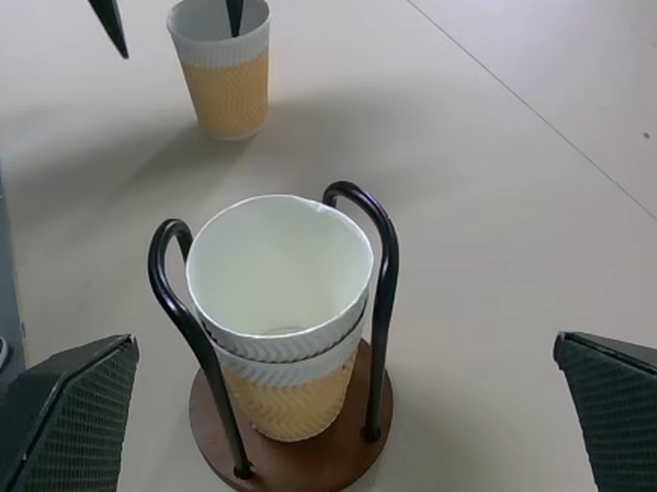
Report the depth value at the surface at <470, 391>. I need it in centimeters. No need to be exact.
Estimated at 31 cm.
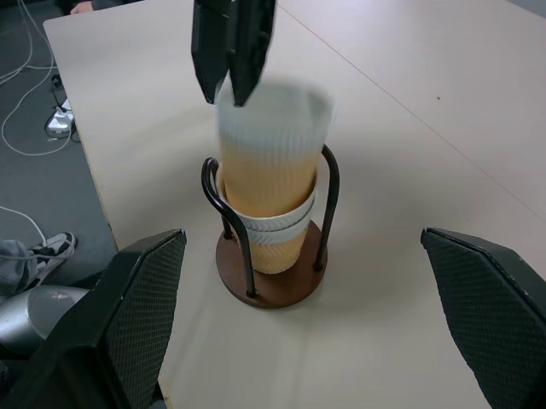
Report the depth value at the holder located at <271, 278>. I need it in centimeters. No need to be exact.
Estimated at 30 cm.
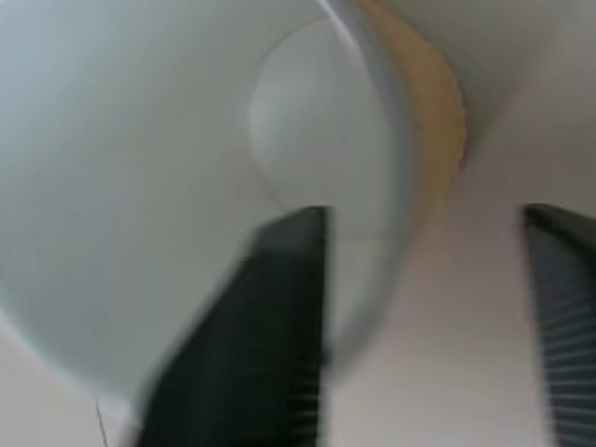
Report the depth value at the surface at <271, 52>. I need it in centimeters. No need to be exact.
Estimated at 18 cm.
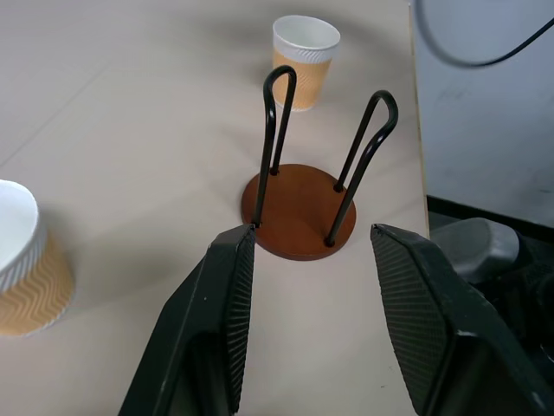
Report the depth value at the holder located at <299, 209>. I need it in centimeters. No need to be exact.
Estimated at 30 cm.
